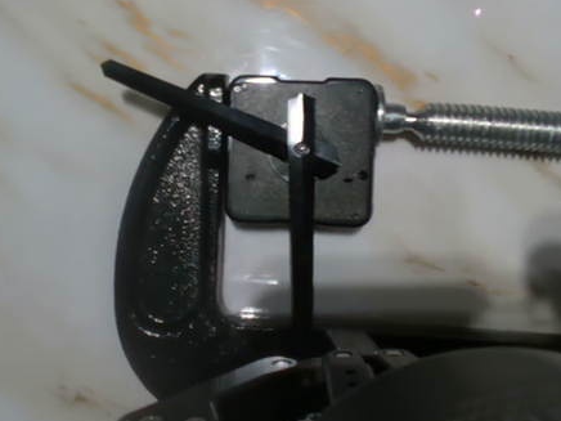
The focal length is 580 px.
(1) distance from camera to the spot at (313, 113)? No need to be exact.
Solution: Approximately 21cm
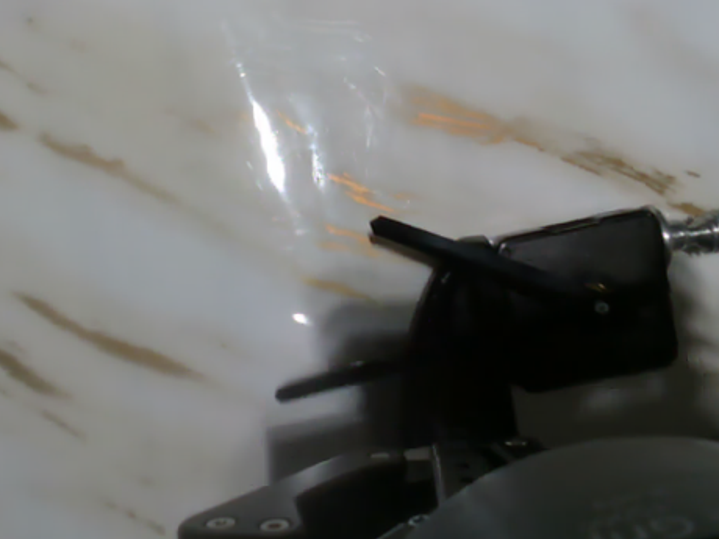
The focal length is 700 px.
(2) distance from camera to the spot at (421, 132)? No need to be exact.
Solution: Approximately 26cm
